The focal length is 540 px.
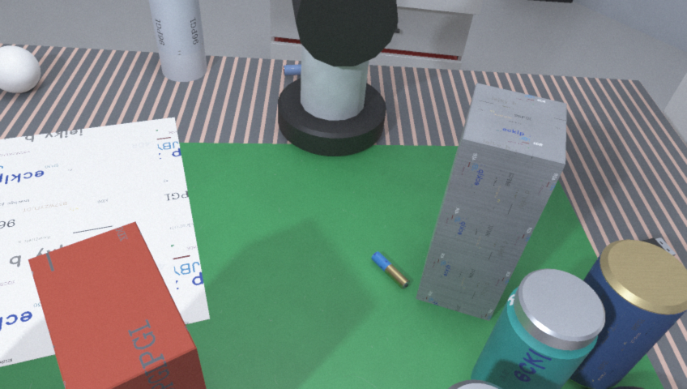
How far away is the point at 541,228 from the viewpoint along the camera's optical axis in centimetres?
57.8

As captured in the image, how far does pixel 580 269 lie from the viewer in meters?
0.54

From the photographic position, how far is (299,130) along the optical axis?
2.025 feet

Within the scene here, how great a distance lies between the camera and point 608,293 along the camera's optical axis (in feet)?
1.26

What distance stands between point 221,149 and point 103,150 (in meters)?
0.13

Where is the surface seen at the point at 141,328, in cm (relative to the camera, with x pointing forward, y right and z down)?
(27.4, -10.3, 6.8)

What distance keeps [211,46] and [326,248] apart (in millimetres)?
1970

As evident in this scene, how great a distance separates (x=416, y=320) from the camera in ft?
1.59

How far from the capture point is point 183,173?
1.960ft

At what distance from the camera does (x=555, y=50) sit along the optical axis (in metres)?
2.50

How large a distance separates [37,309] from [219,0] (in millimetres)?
2402

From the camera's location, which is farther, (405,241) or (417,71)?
(417,71)

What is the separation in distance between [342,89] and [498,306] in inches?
11.12

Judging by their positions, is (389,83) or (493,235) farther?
(389,83)

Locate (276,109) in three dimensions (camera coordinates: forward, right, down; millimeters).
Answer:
(695, -86, -110)

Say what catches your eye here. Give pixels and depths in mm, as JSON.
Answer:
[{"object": "can", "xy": [632, 308], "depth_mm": 373}, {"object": "ball", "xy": [18, 70], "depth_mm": 644}, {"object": "battery", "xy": [390, 270], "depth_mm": 511}, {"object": "jar", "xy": [542, 332], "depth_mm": 339}]

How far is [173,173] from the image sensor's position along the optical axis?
23.48 inches
